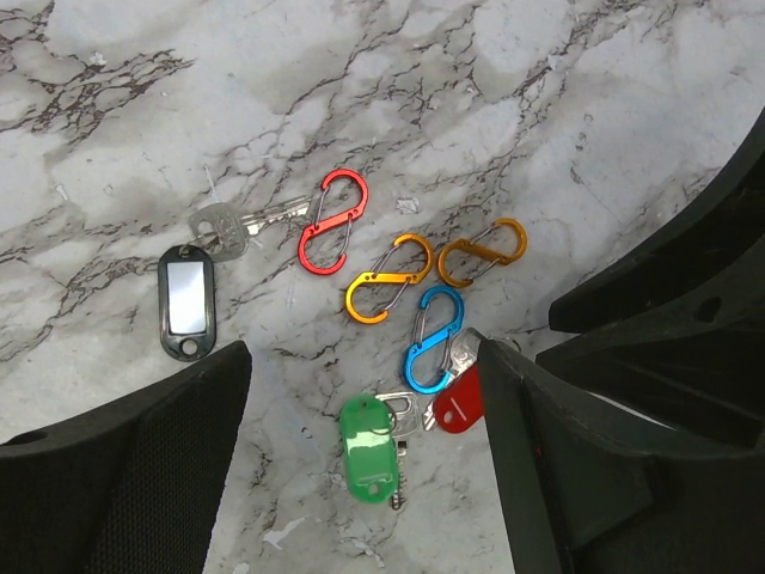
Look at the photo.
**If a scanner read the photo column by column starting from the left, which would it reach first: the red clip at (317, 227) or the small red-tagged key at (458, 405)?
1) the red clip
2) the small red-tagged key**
1)

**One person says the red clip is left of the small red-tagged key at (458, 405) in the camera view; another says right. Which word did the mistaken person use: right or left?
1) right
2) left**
1)

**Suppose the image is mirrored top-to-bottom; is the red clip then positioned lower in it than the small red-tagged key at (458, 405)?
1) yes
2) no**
1)

